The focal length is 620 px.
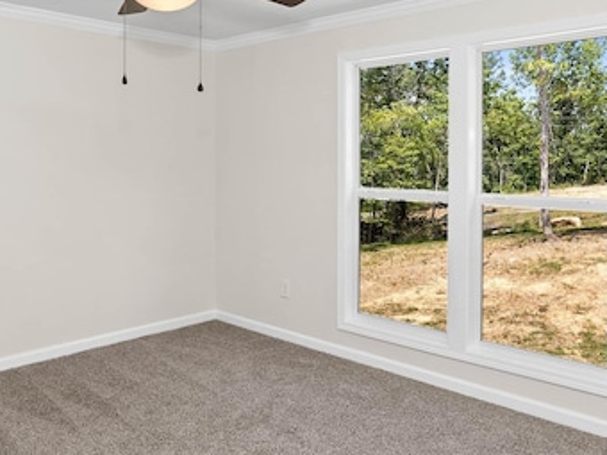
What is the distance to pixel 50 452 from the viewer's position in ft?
8.95

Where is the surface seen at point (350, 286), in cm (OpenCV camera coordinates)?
(31, 40, 419)

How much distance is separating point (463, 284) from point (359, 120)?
1.32 metres

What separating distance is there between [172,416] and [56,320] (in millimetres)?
1410

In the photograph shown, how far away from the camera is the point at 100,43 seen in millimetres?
4193

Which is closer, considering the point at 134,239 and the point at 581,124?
the point at 581,124

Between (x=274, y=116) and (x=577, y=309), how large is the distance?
2383mm

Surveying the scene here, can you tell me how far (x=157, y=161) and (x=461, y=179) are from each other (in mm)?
2260

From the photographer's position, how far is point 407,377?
3825mm

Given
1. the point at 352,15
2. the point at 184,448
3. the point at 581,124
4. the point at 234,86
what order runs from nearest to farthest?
the point at 184,448, the point at 581,124, the point at 352,15, the point at 234,86

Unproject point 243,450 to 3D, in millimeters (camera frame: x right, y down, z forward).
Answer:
(-279, 1035, 2805)

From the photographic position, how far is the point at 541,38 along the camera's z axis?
3.28 m

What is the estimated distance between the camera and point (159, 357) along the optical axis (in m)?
4.09

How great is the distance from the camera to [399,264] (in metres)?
4.26

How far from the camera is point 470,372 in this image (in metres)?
3.58

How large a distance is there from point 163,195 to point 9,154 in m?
1.20

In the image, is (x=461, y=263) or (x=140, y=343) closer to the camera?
(x=461, y=263)

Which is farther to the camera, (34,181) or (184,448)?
(34,181)

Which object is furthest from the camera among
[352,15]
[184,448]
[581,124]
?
[352,15]

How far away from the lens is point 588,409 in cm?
313

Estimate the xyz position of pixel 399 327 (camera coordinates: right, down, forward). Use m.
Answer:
(0.62, 0.66, 4.07)

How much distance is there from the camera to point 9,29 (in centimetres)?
373

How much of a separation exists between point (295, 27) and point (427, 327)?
2217 millimetres
